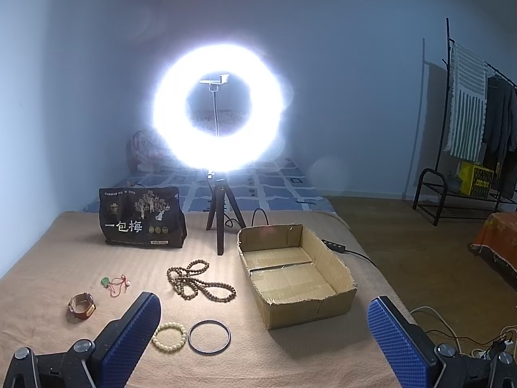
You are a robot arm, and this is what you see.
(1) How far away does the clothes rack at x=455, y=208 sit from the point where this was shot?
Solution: 179.9 centimeters
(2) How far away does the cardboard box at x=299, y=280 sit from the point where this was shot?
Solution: 50.3 centimeters
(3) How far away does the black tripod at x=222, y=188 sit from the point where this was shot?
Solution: 60.0 centimeters
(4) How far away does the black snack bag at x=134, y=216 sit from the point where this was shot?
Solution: 58.1 centimeters
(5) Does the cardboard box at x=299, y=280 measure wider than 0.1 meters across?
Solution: Yes
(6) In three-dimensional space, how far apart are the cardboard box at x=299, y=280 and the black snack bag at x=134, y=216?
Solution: 43.1 centimeters
